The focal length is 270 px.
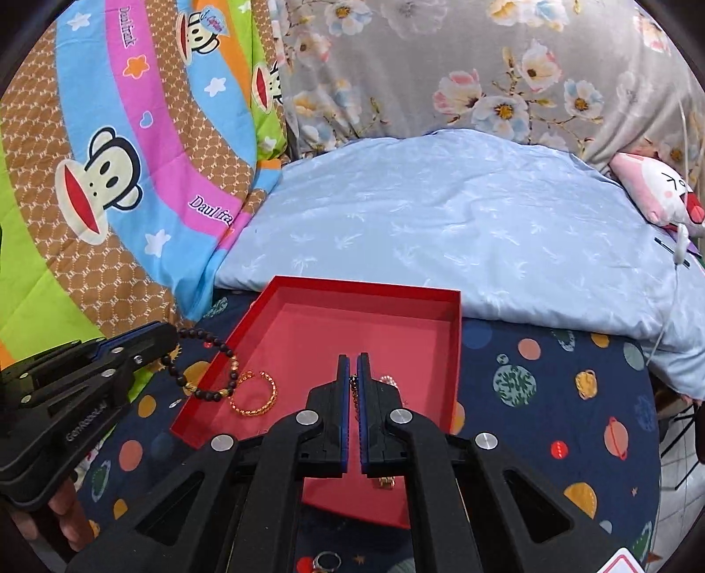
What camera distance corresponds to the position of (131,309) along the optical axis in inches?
12.93

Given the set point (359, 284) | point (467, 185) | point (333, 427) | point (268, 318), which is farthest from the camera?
point (467, 185)

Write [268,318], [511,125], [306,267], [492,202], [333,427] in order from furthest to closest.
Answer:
[511,125]
[492,202]
[306,267]
[268,318]
[333,427]

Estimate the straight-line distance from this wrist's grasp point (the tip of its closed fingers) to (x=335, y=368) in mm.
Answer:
171

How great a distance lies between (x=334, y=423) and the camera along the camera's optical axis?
7.8 centimetres

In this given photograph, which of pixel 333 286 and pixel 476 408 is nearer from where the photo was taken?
pixel 476 408

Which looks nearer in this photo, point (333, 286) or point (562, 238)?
point (333, 286)

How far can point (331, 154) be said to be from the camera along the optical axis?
0.825m

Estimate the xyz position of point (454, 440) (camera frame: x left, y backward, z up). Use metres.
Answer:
(-0.030, -0.070, -0.043)

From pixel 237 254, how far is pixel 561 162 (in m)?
1.013

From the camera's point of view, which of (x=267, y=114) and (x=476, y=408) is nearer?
(x=476, y=408)

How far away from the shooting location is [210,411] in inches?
9.86

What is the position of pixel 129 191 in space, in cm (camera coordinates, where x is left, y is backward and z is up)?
(41.8, -35.3, 19.6)

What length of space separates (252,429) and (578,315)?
399 millimetres

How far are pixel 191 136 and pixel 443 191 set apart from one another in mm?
610

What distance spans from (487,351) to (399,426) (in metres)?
0.248

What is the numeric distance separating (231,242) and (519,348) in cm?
49.1

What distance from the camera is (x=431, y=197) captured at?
52.2 centimetres

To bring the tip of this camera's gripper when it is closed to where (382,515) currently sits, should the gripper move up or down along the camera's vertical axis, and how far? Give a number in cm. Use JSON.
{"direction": "down", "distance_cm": 14.1}

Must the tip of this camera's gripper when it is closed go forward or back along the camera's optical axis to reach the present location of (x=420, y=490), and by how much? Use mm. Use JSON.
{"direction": "back", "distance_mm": 80}

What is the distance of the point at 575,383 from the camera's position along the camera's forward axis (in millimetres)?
220

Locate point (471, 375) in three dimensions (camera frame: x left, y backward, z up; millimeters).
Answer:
(-124, -260, -82)

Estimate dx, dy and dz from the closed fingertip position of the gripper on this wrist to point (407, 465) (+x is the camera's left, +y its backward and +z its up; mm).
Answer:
(-14, 65, -10)

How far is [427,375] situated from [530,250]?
264mm

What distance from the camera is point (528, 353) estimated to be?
0.867 feet

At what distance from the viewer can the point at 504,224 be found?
41.7 centimetres

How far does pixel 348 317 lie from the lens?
347 mm
